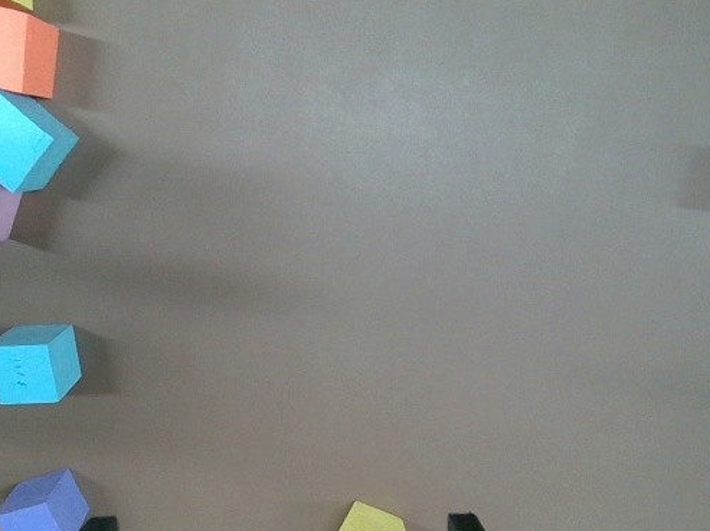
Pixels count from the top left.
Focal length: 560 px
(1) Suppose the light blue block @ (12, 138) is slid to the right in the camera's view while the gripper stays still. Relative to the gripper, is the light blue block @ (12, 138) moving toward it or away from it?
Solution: toward it
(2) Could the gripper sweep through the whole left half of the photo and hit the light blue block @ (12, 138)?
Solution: yes
